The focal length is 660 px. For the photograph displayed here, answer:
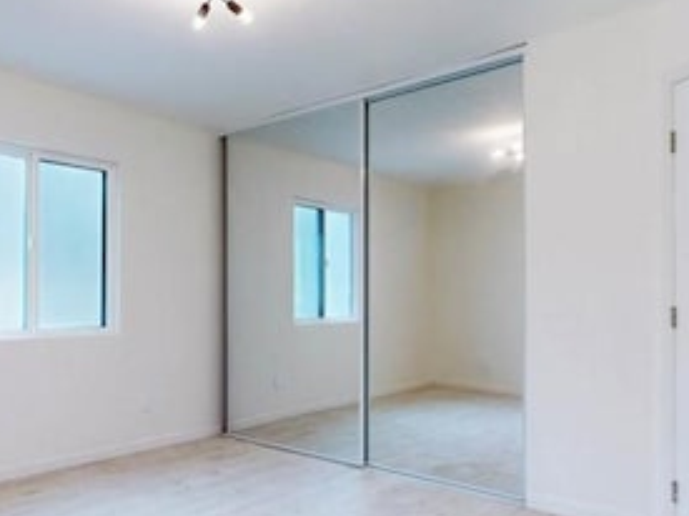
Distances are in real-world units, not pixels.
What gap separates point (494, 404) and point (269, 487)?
132 inches

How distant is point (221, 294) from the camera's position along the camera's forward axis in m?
5.38

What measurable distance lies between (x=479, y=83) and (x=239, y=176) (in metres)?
2.09

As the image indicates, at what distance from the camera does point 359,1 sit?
10.5ft

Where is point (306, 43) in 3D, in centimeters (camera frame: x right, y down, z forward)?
(-24, -116, 370)

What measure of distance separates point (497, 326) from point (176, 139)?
3.74m

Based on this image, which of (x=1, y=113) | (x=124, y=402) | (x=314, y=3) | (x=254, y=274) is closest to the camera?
(x=314, y=3)

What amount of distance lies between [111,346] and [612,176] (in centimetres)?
320

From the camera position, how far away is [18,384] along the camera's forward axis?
379 centimetres

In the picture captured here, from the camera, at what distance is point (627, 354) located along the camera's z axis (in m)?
3.52

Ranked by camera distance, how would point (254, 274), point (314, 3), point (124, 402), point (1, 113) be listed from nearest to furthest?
point (314, 3) → point (1, 113) → point (124, 402) → point (254, 274)

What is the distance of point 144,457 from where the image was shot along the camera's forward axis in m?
4.42

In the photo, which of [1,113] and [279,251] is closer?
[1,113]

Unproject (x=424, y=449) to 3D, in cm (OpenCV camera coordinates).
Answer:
(54, 139, 487)

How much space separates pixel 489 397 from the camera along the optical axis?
23.0 ft

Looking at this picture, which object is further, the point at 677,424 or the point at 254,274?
the point at 254,274

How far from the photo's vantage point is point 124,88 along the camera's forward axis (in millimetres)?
4255

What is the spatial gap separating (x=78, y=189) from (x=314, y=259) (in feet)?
7.68

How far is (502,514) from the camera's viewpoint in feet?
11.7

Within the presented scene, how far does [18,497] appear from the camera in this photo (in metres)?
3.36

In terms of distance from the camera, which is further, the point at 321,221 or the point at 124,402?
the point at 321,221

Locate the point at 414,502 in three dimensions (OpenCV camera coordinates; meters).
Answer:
(0.36, 1.36, 3.70)

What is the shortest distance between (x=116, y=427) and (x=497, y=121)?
361 cm
